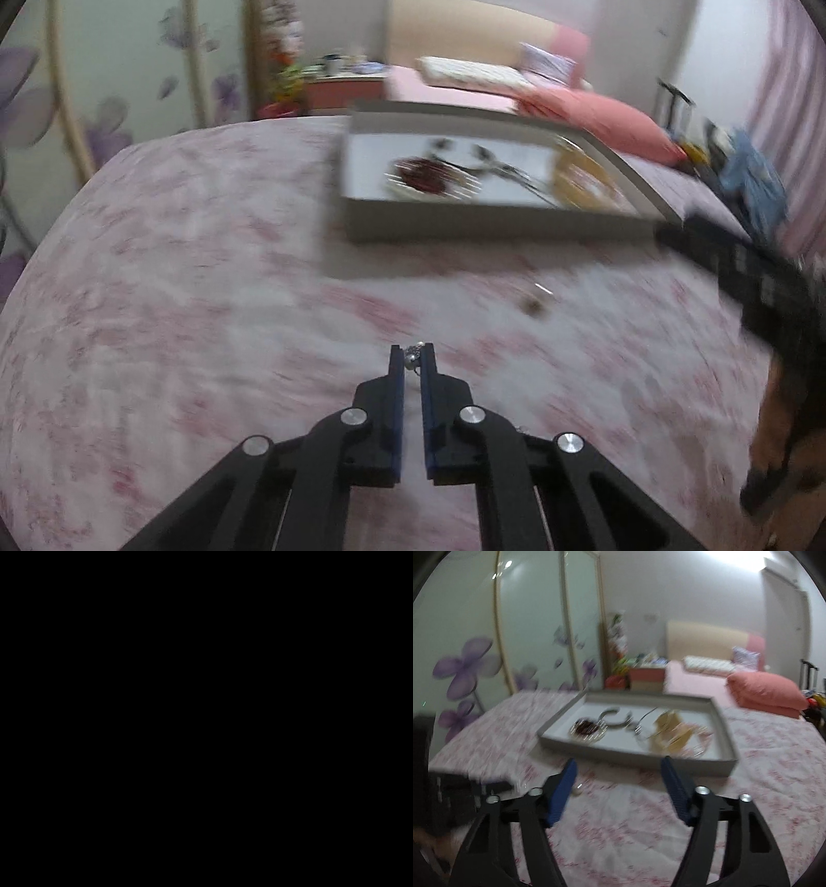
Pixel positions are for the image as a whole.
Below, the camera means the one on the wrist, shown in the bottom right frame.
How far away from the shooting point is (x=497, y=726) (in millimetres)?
351

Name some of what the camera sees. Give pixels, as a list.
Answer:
- salmon pillow (767, 692)

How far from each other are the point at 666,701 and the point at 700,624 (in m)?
1.943

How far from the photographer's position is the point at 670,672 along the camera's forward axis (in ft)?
5.157

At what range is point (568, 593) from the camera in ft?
3.738

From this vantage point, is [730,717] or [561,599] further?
[561,599]

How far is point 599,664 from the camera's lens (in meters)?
2.053

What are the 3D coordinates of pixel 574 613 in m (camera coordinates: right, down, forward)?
(-0.462, -1.094, 1.344)

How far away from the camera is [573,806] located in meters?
0.170

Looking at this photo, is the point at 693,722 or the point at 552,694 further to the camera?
the point at 552,694

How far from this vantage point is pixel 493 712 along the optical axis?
43.6 centimetres

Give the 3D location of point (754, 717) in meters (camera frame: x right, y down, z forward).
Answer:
(0.344, -0.005, 0.295)

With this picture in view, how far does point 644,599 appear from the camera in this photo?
5.429 feet

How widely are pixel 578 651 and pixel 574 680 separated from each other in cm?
32.4

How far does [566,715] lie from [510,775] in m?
0.178

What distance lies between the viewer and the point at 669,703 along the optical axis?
35.5cm

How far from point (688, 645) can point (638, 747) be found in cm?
197.4

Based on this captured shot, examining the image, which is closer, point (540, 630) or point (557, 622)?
point (540, 630)
